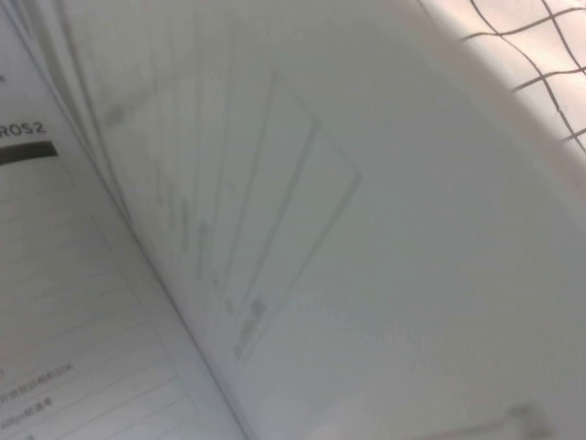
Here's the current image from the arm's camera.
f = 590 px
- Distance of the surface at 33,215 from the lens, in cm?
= 23.3
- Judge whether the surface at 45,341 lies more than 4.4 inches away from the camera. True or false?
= True.
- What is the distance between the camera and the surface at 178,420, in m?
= 0.220
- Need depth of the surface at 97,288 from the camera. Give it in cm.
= 22.9
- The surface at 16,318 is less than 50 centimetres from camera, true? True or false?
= True.
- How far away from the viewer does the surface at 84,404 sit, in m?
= 0.212
